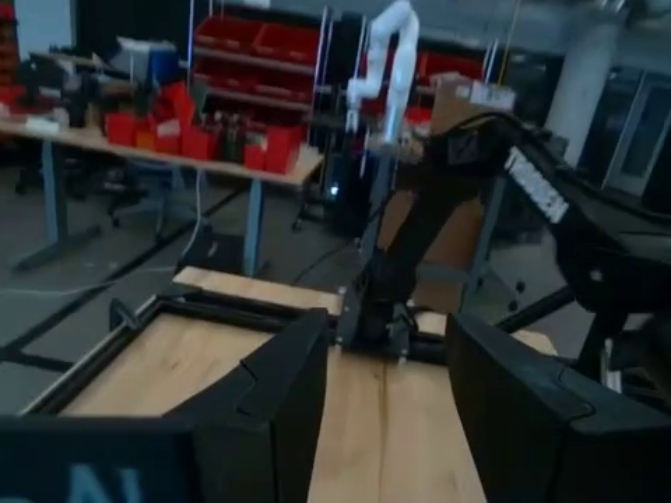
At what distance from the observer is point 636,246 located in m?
0.282

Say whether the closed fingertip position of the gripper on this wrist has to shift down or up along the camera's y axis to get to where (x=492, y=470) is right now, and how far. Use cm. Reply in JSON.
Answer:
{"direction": "down", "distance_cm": 2.0}

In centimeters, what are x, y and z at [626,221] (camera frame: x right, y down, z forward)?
(20.9, -2.2, 31.4)

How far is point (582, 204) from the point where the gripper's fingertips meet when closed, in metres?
0.282

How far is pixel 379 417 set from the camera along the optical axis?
62.1 cm

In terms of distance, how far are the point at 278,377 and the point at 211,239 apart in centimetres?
322.5

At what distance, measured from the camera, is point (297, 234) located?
12.021ft

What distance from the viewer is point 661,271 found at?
0.260m

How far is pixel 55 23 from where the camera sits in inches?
172.09

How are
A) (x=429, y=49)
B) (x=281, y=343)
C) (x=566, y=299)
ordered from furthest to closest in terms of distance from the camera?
1. (x=429, y=49)
2. (x=566, y=299)
3. (x=281, y=343)

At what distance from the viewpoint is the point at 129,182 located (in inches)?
141.60

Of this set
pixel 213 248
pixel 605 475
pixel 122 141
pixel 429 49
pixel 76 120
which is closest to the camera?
pixel 605 475

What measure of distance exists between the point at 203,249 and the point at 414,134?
5.071 ft

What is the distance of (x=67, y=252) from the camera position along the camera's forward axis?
2861 mm

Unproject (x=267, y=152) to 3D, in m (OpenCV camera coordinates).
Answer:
(-0.328, -0.481, 2.229)

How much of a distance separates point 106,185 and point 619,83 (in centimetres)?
499.8

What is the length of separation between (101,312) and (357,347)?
197.5 centimetres

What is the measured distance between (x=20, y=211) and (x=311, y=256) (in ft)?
7.020

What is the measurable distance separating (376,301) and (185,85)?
2.043m

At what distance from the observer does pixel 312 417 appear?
0.084 metres

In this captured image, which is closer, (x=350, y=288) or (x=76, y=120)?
(x=350, y=288)

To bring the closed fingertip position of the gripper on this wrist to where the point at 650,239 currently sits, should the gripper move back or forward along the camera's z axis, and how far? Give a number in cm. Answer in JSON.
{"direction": "forward", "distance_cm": 18.3}

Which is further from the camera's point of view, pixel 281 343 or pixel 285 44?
pixel 285 44

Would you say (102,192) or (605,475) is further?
(102,192)

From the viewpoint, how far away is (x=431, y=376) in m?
0.727

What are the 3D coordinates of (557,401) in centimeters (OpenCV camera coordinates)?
(3.1, 2.1, 6.2)

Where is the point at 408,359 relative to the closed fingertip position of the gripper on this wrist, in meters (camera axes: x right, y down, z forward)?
(0.110, 0.163, 0.650)
